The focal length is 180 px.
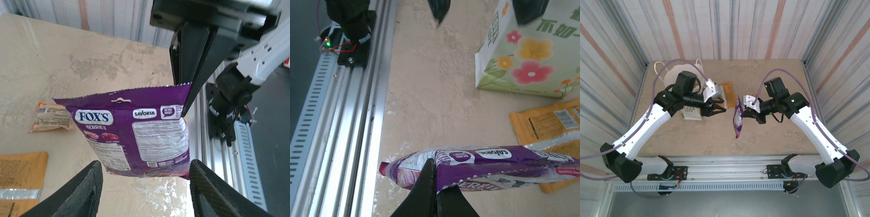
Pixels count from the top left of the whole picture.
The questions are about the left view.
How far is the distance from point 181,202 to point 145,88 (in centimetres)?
30.8

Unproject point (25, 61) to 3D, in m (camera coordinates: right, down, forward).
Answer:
(-0.353, -0.137, 0.522)

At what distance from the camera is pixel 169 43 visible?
72.0 cm

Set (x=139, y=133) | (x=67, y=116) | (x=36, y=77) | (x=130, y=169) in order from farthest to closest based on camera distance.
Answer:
(x=36, y=77)
(x=67, y=116)
(x=130, y=169)
(x=139, y=133)

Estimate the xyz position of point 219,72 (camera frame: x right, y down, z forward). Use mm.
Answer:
(269, -121, 620)

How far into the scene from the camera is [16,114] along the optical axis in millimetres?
420

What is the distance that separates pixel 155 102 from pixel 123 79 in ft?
1.30

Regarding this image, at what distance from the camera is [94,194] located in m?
0.09

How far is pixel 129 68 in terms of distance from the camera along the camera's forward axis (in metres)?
0.57

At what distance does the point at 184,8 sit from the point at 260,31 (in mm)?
70

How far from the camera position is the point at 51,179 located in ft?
1.15

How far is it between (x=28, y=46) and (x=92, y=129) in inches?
21.26

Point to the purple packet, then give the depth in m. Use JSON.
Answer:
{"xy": [135, 131], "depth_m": 0.173}

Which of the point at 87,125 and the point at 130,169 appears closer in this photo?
the point at 87,125

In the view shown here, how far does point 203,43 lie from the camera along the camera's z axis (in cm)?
14.0

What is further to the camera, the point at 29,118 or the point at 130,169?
the point at 29,118

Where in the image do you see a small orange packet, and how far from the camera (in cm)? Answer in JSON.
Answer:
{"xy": [50, 116], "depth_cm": 40.4}

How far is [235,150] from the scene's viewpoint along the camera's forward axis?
0.45 meters

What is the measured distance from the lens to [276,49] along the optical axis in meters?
0.33
